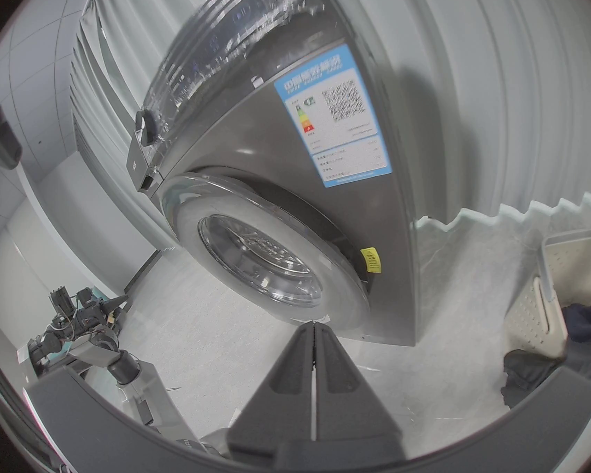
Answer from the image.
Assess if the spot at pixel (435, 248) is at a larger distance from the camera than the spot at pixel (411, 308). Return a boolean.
True

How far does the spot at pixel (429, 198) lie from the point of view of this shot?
Around 0.680 m.

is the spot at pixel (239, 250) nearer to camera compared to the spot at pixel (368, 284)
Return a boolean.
False

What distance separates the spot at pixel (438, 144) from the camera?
Around 0.483 m.

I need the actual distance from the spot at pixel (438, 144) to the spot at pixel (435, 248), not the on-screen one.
Around 0.432 m.

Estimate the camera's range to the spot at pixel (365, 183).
Around 0.157 m.

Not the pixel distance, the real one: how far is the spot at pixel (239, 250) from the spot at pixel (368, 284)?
Around 0.363 m.

